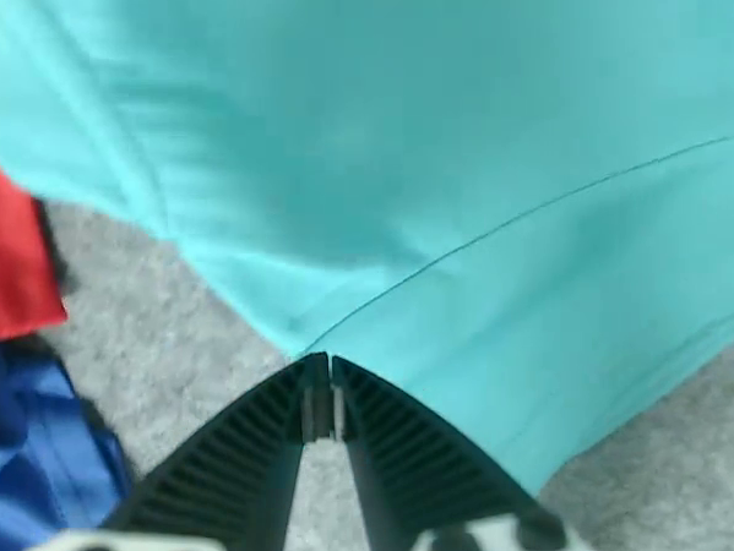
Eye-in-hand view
1. In three-dimensional space, how far apart are pixel x=329, y=402 and pixel x=419, y=487, in cm? Roughly is fine. Tell me briefly.
About 4 centimetres.
2. Which of these two is further from the camera: pixel x=419, y=487, pixel x=213, y=96? Answer in a sentence.
Pixel x=213, y=96 is the farther one.
3. I need to know: is pixel x=112, y=181 over 9 centimetres from the camera?
yes
